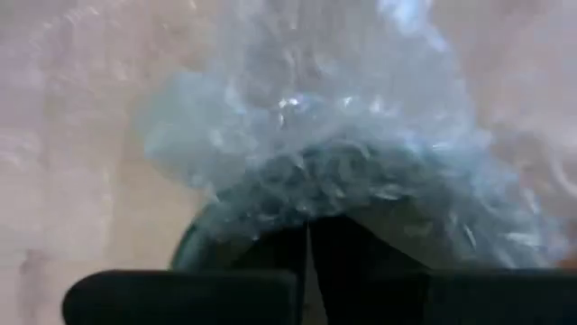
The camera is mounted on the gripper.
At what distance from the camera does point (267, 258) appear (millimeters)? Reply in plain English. Seen from the camera, point (267, 258) lies at a depth of 62 mm.
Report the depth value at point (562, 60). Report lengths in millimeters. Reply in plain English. The distance between the lens and point (562, 60) is 125 mm.
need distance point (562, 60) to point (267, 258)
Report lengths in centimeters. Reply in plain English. The estimated distance from point (267, 258) to point (562, 60) is 15 cm.
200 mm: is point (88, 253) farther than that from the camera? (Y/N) N
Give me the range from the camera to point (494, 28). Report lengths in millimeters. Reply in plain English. From the lens, point (494, 28) is about 125 mm away.
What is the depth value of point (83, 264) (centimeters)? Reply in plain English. The estimated depth of point (83, 264) from the camera is 15 cm.
